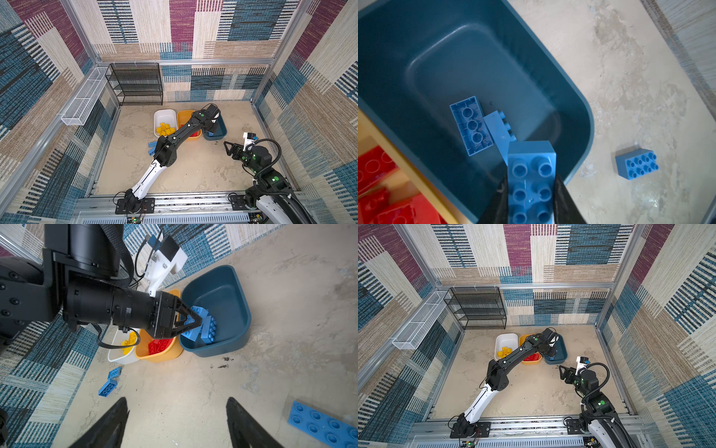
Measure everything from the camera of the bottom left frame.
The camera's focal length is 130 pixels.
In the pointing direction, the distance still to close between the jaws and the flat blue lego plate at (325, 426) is 4 centimetres.
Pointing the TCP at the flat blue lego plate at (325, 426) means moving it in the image down.
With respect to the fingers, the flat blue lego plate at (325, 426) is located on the right.
